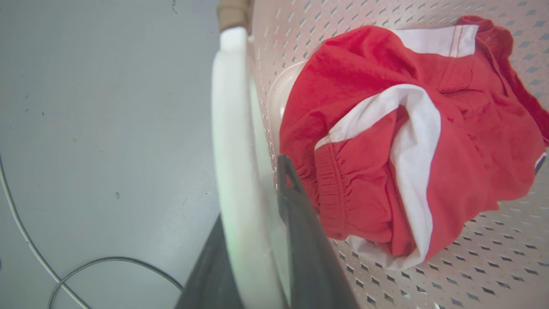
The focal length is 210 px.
<question>Is the gap between the camera and the spot at (181, 217) smaller than 97 cm? (yes/no)</question>
<answer>Yes</answer>
<question>Where along the depth axis is the spot at (103, 148), counting from the camera?</question>
<answer>41.5 cm</answer>
<question>Estimate the distance that separates the spot at (390, 166) and the spot at (177, 214).</question>
<answer>38.8 cm</answer>
<question>Quick one: depth of the spot at (442, 127)?</question>
<answer>16.9 cm</answer>
<question>The spot at (429, 221) nearer to the lens than the spot at (177, 214)? (yes/no)</question>
<answer>Yes</answer>
<question>Please report the distance between the lens and the spot at (110, 116).</question>
<answer>41.7 cm</answer>
<question>From the camera, how far is the spot at (390, 166)?</question>
<answer>18.1 cm</answer>
